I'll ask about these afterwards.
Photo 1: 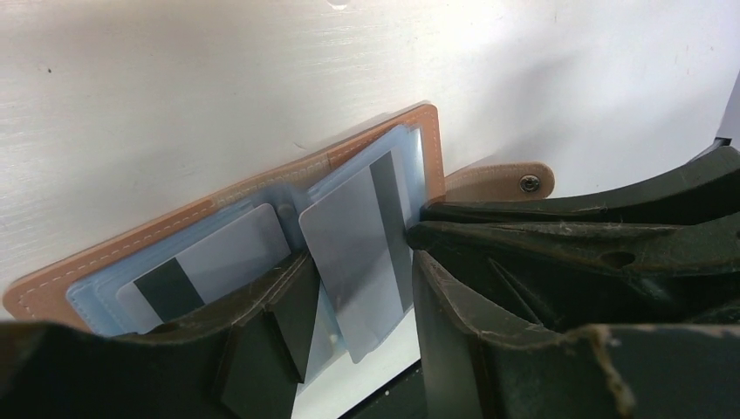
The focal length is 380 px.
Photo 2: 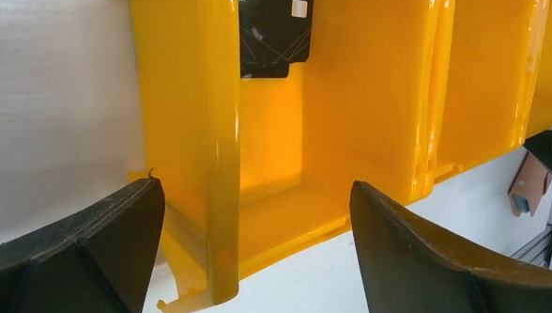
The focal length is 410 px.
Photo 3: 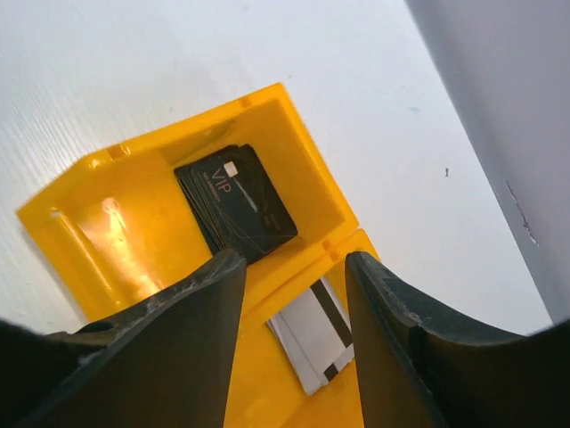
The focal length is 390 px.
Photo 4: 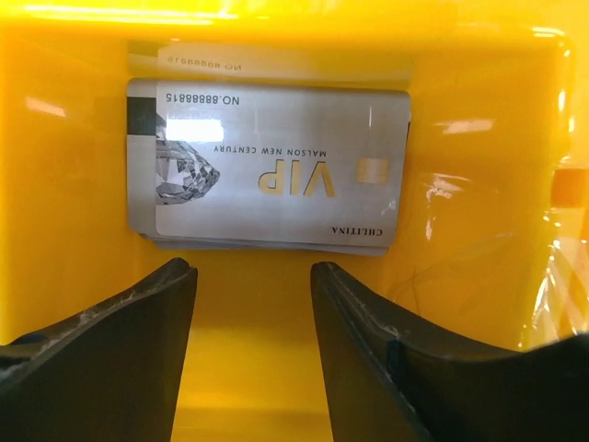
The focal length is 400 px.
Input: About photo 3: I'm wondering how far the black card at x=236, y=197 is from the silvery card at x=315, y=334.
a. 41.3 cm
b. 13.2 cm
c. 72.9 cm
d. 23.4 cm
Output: b
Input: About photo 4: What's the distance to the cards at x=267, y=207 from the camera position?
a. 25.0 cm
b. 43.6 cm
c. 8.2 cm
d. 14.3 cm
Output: d
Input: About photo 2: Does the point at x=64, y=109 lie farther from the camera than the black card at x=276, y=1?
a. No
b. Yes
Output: a
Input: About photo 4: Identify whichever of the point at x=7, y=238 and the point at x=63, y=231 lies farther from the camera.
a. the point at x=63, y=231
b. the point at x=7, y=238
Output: a
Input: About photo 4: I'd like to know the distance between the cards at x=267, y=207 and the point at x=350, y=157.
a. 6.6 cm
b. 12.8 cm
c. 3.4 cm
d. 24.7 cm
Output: c
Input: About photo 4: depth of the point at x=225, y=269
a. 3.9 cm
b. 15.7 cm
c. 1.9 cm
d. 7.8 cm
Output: b
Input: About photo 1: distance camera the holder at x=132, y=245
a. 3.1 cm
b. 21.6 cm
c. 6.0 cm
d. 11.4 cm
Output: d
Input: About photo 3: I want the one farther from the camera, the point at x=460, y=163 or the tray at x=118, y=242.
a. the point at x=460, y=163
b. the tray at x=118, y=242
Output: a
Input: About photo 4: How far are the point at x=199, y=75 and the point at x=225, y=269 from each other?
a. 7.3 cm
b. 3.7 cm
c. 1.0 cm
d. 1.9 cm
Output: a
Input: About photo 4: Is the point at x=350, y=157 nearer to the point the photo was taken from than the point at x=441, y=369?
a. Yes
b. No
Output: b
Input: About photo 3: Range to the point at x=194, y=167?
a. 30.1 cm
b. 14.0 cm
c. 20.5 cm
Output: a
